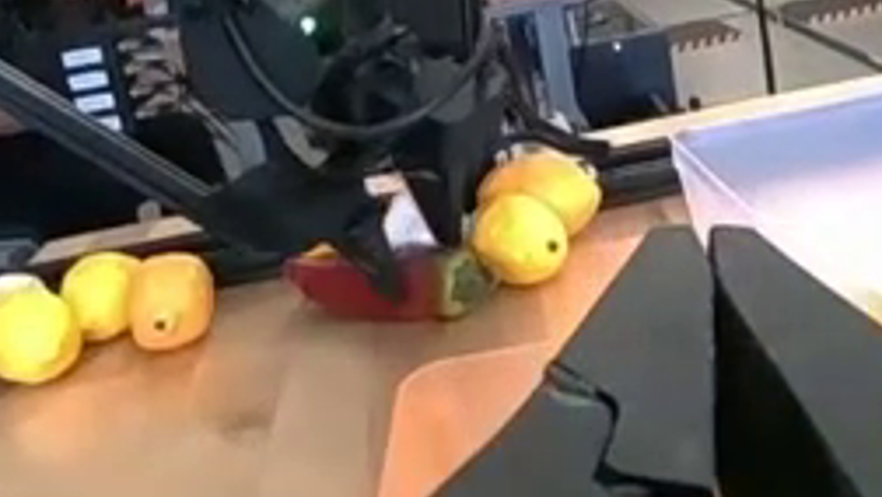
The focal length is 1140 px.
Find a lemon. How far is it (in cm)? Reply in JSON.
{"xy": [523, 243], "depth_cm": 66.4}
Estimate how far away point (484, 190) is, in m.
0.720
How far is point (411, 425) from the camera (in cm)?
40.8
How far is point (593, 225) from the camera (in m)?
0.758
